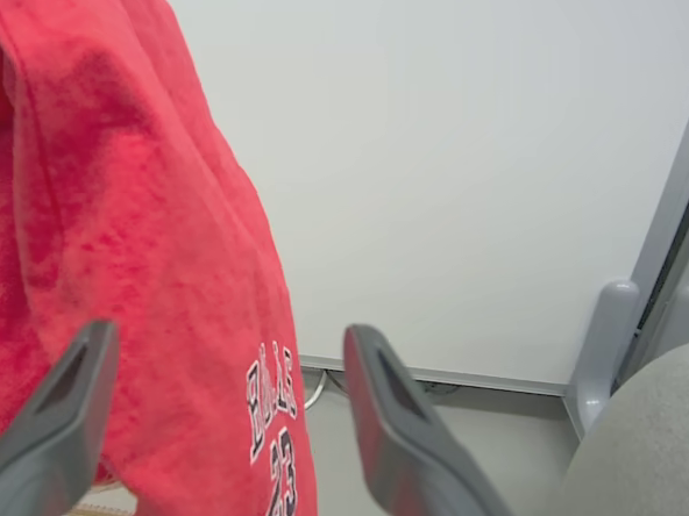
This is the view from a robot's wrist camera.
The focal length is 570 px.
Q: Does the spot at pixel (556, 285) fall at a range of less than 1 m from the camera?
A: Yes.
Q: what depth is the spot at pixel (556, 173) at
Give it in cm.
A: Around 66.4 cm.
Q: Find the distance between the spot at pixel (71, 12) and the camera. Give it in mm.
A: I'd say 109 mm.
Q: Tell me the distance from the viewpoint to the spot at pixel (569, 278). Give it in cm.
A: Roughly 72.5 cm.
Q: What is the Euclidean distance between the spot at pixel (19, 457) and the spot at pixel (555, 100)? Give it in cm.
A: I'd say 64.2 cm.
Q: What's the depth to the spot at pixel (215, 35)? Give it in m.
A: I'd say 0.610 m.
